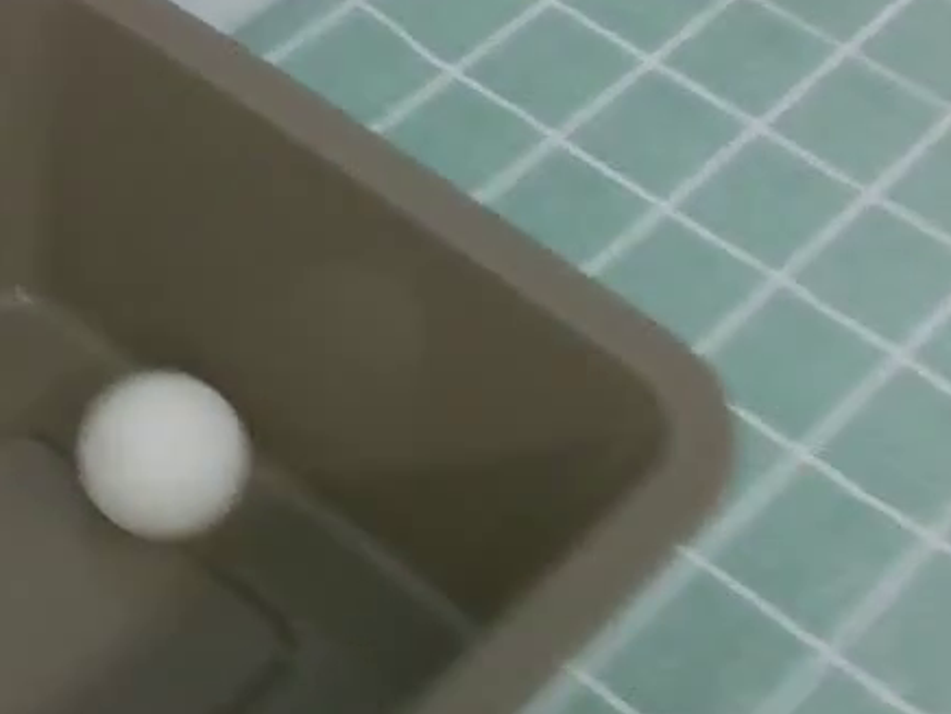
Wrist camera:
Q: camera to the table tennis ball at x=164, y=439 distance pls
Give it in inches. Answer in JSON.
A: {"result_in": 17.8}
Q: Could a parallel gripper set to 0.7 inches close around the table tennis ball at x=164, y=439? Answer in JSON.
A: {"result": false}
